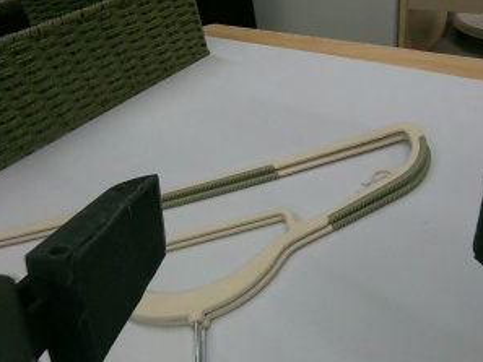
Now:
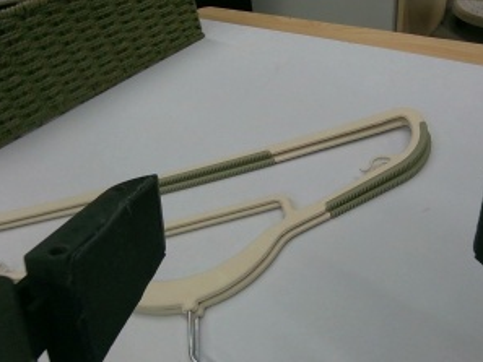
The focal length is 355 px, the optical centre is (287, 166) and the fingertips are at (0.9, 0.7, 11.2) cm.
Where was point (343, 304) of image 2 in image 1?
[347, 314]
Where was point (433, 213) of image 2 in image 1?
[433, 224]
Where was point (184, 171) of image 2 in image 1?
[189, 185]
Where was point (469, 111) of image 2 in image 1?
[467, 125]
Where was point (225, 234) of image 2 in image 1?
[229, 247]
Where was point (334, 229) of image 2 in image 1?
[336, 242]
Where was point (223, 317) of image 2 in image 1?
[229, 328]
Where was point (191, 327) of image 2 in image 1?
[198, 338]
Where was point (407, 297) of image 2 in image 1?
[409, 306]
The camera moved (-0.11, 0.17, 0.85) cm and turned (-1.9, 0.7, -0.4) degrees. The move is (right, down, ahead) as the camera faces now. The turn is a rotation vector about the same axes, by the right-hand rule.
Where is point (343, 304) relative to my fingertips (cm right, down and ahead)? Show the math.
Same point in image 1: (347, 314)
Lens distortion: small
Corrected for the turn = (347, 314) rotated by (1.9, -0.7, 0.4) degrees = (341, 300)
Parallax in y = 300 − 304 = -4 px, too small to triangulate
Estimated depth ≈ 20.5 cm
Right of the camera = (x − centre x) × depth ÷ focal length = (343 − 287) × 20.5 ÷ 355 = 3.2 cm
Down from the camera = (y − centre y) × depth ÷ focal length = (304 − 166) × 20.5 ÷ 355 = 8.0 cm
Offset = (right, down, depth) − fingertips = (3.2, 8.0, 20.5) − (0.9, 0.7, 11.2) = (2.3, 7.3, 9.3) cm
If I closed now, would that point be between the fingertips? no
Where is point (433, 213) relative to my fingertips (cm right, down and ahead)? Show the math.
Same point in image 1: (433, 224)
Lens distortion: small
Corrected for the turn = (433, 224) rotated by (1.9, -0.7, 0.4) degrees = (427, 213)
Parallax in x = 427 − 433 = -6 px, too small to triangulate
Estimated depth ≈ 24.3 cm
Right of the camera = (x − centre x) × depth ÷ focal length = (433 − 287) × 24.3 ÷ 355 = 10.0 cm
Down from the camera = (y − centre y) × depth ÷ focal length = (213 − 166) × 24.3 ÷ 355 = 3.2 cm
Offset = (right, down, depth) − fingertips = (10.0, 3.2, 24.3) − (0.9, 0.7, 11.2) = (9.1, 2.5, 13.1) cm
If I closed now, would that point be between the fingertips? no
